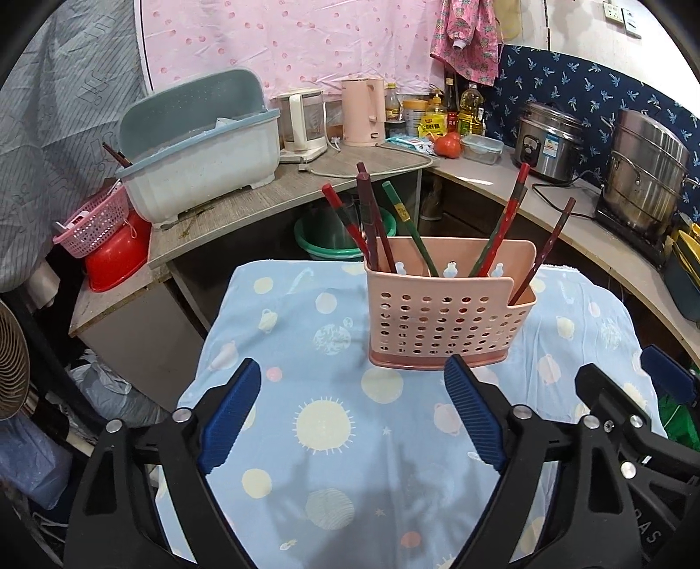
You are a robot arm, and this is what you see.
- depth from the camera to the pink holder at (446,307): 241 mm.
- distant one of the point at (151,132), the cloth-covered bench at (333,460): The point at (151,132).
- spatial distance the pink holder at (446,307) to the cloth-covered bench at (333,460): 196 mm.
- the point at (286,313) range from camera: 375 mm.
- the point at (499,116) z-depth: 957 mm.
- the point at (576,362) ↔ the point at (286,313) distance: 433 mm.
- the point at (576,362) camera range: 273 mm.
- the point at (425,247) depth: 250 mm.
